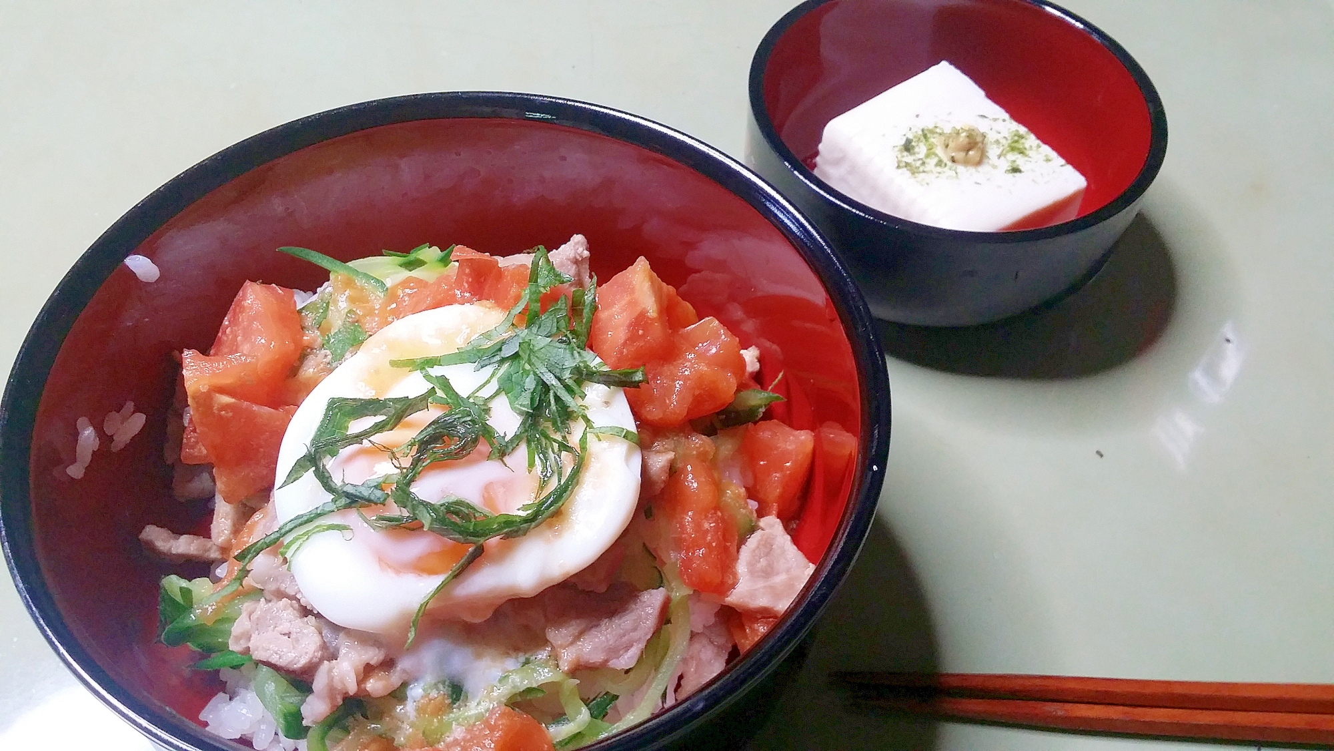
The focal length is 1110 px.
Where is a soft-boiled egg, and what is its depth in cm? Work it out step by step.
Location: (492, 485)
Endpoints: (279, 512), (639, 466)
Span in pixels = √((639 − 279)² + (512 − 466)²) = 363 px
Physical span ≈ 5.9 cm
Distance from the camera = focal length × physical span / span in pixels = 1110 × 5.9 / 363 = 18.0 cm
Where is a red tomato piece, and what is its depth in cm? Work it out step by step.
Location: (700, 524)
Endpoints: (686, 448), (714, 593)
Span in pixels = √((714 − 686)² + (593 − 448)²) = 148 px
Physical span ≈ 2.6 cm
Distance from the camera = focal length × physical span / span in pixels = 1110 × 2.6 / 148 = 19.5 cm
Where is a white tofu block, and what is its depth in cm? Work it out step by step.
Location: (924, 167)
Endpoints: (826, 130), (1082, 191)
Span in pixels = √((1082 − 826)² + (191 − 130)²) = 263 px
Physical span ≈ 6.9 cm
Distance from the camera = focal length × physical span / span in pixels = 1110 × 6.9 / 263 = 29.1 cm
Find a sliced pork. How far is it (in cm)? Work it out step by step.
Location: (601, 624)
Endpoints: (545, 632), (665, 615)
Span in pixels = √((665 − 545)² + (632 − 615)²) = 121 px
Physical span ≈ 2.0 cm
Distance from the camera = focal length × physical span / span in pixels = 1110 × 2.0 / 121 = 18.3 cm
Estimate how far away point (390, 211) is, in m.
0.233
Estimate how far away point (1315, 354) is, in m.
0.281
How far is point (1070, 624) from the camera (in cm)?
23.5
